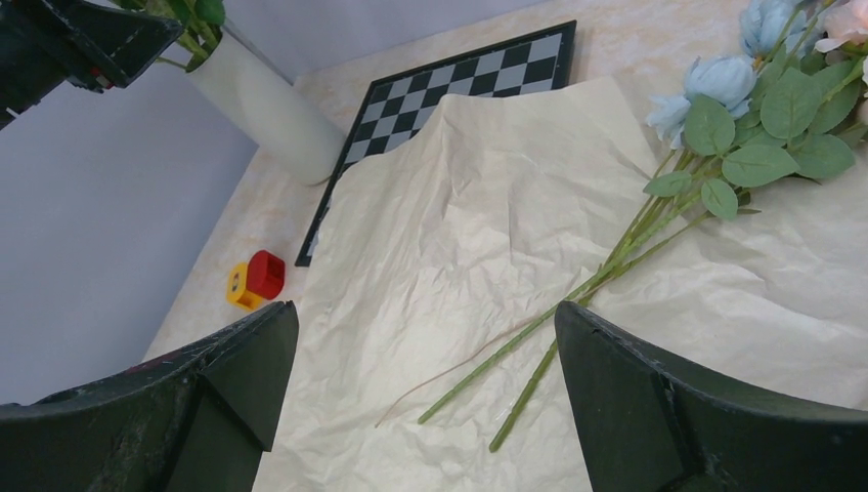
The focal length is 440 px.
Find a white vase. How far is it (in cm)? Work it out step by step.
Position in the image: (251, 94)
Endpoints: (211, 56), (332, 168)
Size in pixels = sqrt((332 - 211)^2 + (168 - 56)^2) = 165 px
Actual size: about 20.0 cm
Depth = focal length * actual size / size in pixels = 440 * 20.0 / 165 = 53.3 cm
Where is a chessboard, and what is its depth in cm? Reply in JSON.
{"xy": [516, 67], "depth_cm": 52.0}
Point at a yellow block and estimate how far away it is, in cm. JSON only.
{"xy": [243, 297], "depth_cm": 58.1}
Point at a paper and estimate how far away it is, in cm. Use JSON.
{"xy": [477, 219], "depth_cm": 41.5}
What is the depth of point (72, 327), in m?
0.664
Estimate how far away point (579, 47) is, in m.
0.510
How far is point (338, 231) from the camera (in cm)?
52.9
